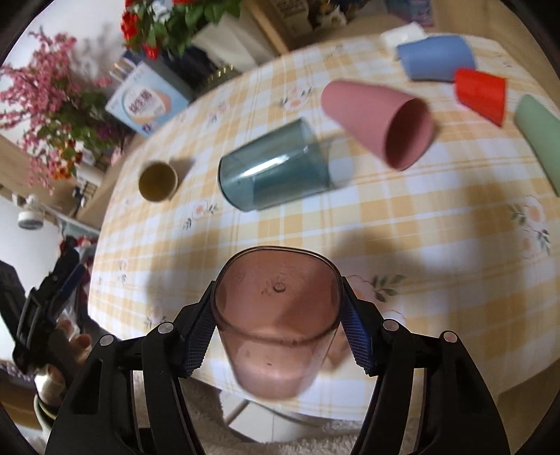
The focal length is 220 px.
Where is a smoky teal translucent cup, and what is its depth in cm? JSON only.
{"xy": [282, 166], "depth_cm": 16.9}
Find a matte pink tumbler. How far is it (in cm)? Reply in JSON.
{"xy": [405, 122], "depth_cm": 16.6}
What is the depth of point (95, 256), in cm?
51.0
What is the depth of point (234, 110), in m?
0.35
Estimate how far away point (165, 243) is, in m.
0.31
